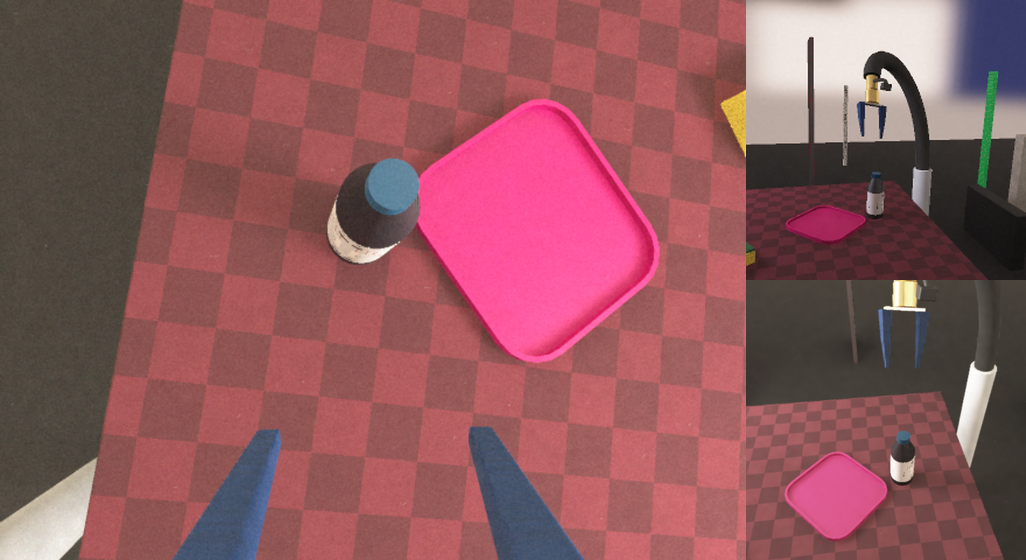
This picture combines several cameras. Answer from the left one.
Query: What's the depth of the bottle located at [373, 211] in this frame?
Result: Approximately 29.0 cm.
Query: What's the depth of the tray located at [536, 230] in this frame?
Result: Approximately 44.5 cm.
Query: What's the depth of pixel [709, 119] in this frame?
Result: Approximately 49.3 cm.
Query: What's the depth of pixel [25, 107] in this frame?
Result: Approximately 106.6 cm.
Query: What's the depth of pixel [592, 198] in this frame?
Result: Approximately 45.8 cm.
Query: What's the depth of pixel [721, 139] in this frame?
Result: Approximately 49.3 cm.
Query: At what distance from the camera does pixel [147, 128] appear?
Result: The camera is 110.5 cm from pixel [147, 128].
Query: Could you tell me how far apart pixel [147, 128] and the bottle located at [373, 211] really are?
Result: The distance is about 101.3 cm.
